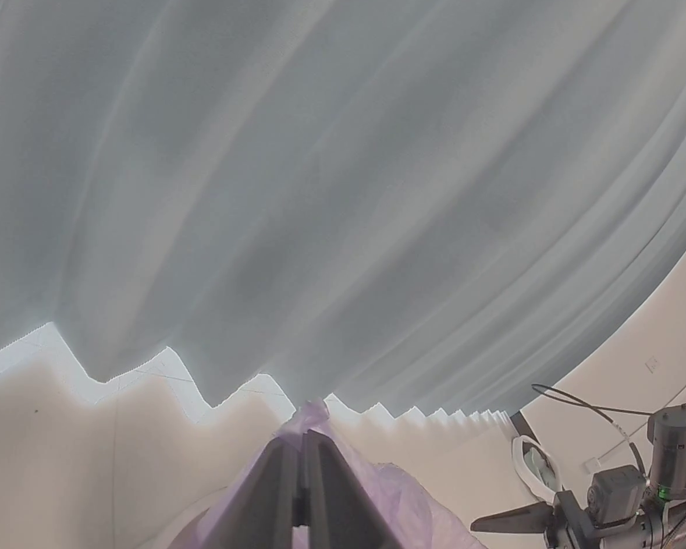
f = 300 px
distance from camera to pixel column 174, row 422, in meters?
0.432 meters
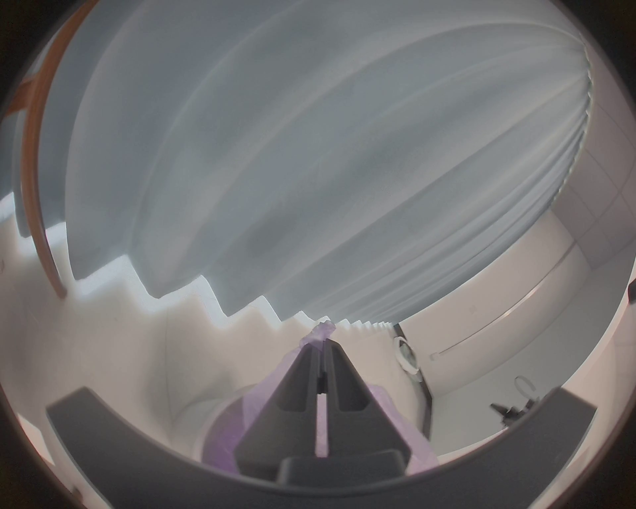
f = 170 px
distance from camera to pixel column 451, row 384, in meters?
1.346 meters
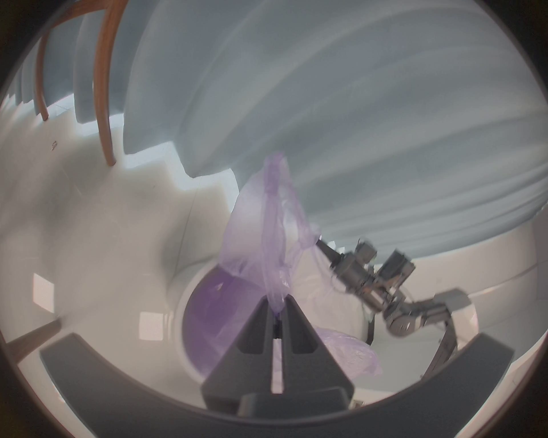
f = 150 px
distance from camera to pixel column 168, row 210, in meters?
0.353 meters
